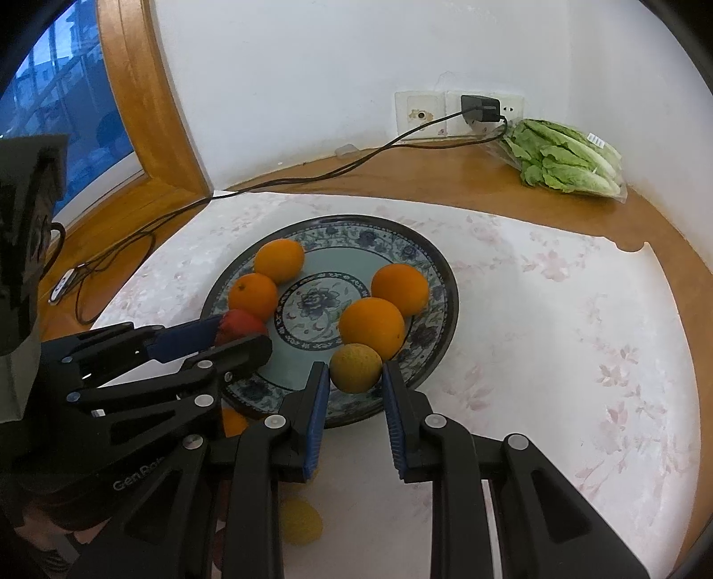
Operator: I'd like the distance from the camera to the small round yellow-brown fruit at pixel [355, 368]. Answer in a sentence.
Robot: The distance from the camera to the small round yellow-brown fruit at pixel [355, 368] is 114mm.
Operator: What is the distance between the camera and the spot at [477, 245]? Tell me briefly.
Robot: The spot at [477, 245] lies at roughly 213mm from the camera.
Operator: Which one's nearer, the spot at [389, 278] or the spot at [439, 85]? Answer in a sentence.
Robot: Of the spot at [389, 278] and the spot at [439, 85], the one in front from the camera's view is the spot at [389, 278].
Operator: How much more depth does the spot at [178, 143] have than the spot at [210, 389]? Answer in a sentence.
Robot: The difference in camera distance, the spot at [178, 143] minus the spot at [210, 389], is 218mm.
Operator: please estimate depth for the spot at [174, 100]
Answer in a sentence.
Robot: The camera sees the spot at [174, 100] at a depth of 262mm.
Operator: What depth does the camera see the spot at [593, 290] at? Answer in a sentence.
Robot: The range from the camera to the spot at [593, 290] is 160mm.
